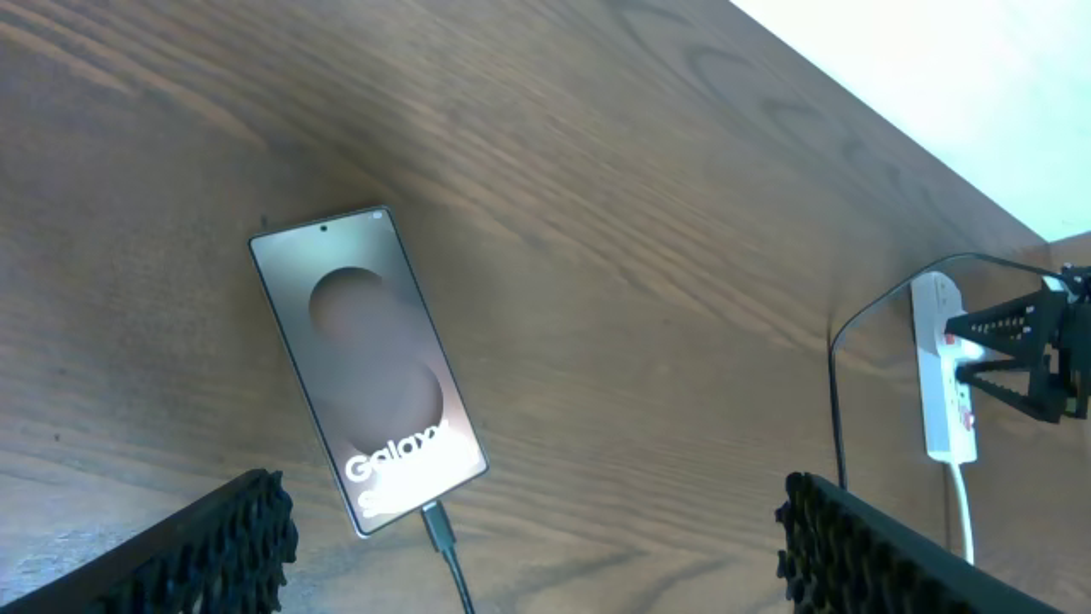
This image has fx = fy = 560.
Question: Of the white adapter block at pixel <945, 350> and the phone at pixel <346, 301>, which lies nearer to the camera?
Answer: The phone, I think.

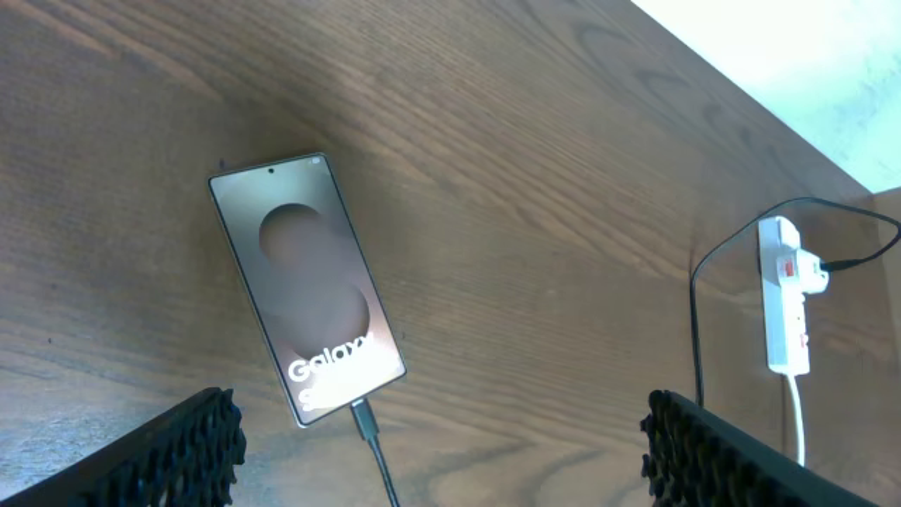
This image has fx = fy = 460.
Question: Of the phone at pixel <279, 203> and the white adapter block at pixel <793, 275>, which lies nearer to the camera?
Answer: The phone, I think.

